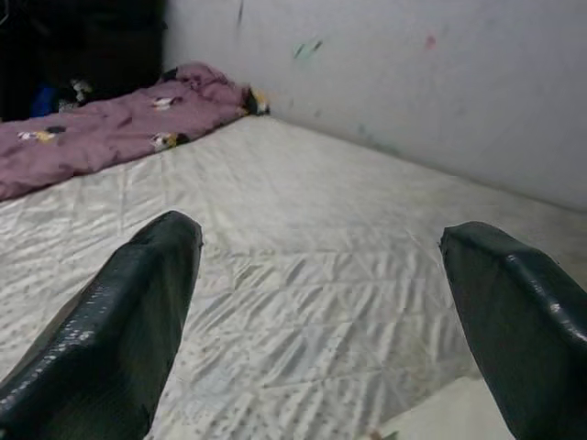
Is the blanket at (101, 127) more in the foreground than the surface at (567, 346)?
no

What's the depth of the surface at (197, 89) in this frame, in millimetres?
1453 millimetres

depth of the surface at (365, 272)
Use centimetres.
73.4 centimetres

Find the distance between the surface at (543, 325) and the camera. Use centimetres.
6.3 centimetres

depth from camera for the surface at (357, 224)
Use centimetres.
88.5 centimetres

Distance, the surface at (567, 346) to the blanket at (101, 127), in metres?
1.231 metres

